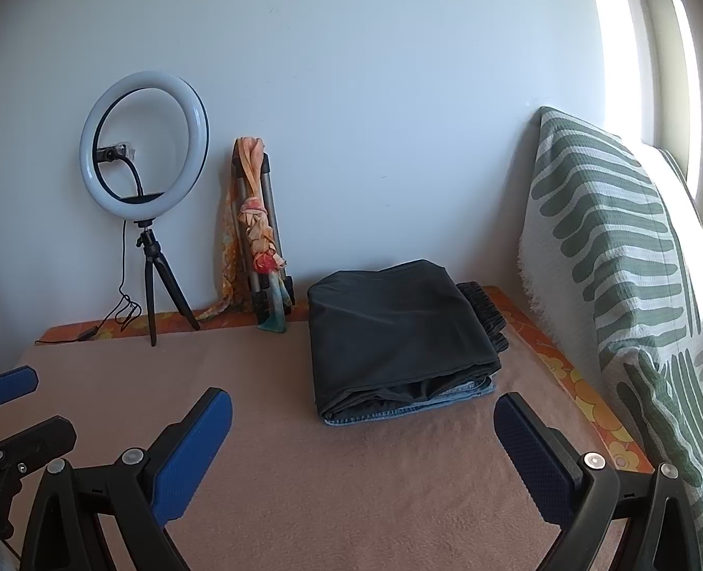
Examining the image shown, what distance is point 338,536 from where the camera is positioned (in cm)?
23.3

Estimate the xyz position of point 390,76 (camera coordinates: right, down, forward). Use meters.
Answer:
(0.066, -0.379, 0.481)

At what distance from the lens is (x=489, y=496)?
258 millimetres

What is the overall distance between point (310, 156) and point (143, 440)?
1.735ft

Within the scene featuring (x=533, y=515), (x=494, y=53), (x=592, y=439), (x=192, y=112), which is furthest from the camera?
(x=494, y=53)

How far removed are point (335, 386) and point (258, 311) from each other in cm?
26.3

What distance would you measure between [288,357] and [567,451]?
1.498 feet

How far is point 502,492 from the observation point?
259 millimetres

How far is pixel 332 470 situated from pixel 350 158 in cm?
49.5

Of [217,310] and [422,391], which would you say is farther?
[217,310]

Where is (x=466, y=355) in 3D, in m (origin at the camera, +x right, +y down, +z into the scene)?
(0.139, 0.084, 0.361)

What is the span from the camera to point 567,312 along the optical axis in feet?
1.625

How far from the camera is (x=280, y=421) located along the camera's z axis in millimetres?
371

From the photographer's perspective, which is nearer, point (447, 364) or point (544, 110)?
point (447, 364)

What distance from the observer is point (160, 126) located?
457mm

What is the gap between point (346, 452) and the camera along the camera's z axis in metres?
0.330

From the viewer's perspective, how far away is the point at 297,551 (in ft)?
0.708

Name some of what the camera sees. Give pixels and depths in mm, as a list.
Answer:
- green-striped pillow (631, 311): 362 mm
